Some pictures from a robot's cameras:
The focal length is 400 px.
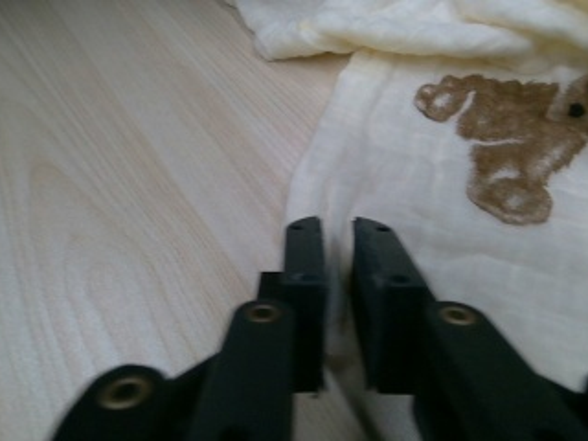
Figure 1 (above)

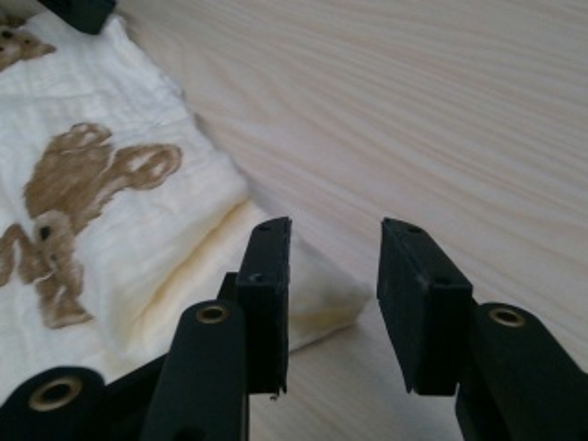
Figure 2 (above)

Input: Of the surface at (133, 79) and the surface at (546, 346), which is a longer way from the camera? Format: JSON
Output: {"value": "surface at (133, 79)"}
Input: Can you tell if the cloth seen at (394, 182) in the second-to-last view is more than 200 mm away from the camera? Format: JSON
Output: {"value": false}
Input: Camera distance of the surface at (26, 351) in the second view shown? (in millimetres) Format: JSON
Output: {"value_mm": 141}
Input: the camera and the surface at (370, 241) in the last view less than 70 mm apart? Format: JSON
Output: {"value": false}
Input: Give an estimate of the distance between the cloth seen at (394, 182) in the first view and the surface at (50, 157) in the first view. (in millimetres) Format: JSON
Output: {"value_mm": 124}
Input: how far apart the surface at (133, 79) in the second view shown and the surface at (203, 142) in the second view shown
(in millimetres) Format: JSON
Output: {"value_mm": 71}
